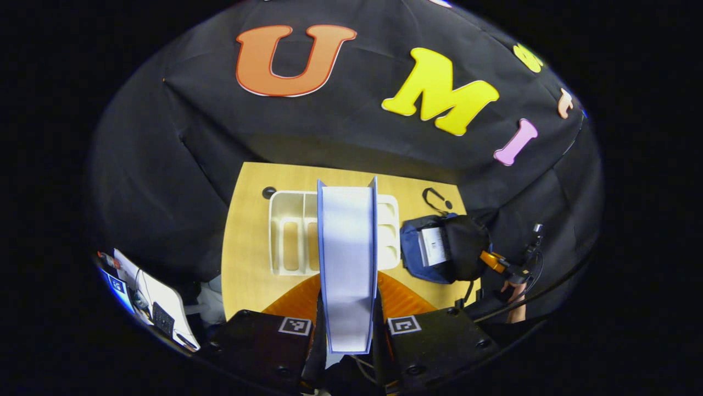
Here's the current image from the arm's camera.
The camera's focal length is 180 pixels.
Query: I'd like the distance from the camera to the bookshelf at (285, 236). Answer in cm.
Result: 50.9
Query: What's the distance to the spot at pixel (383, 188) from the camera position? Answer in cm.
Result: 73.9
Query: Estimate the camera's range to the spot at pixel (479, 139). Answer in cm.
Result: 50.3
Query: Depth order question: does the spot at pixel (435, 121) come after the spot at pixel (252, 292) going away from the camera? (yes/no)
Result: yes
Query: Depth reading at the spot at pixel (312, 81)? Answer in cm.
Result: 35.1
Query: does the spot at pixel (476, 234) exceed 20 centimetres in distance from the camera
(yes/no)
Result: yes
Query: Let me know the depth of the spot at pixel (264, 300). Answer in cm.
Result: 38.3
